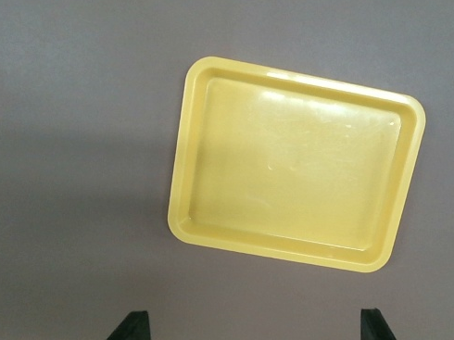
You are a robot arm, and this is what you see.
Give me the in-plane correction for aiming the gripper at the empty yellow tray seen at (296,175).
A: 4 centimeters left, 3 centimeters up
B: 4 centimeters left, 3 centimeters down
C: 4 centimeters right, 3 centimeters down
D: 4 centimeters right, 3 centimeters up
D
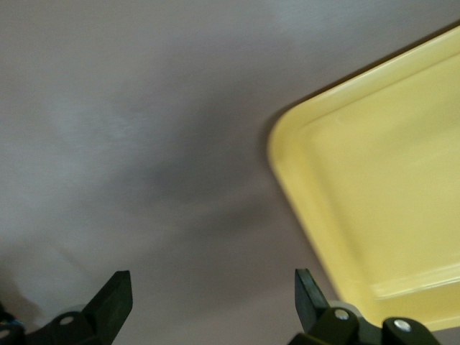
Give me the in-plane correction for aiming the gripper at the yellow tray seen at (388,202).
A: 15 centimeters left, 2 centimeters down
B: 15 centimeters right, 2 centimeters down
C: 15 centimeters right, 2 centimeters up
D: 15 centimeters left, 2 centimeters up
C
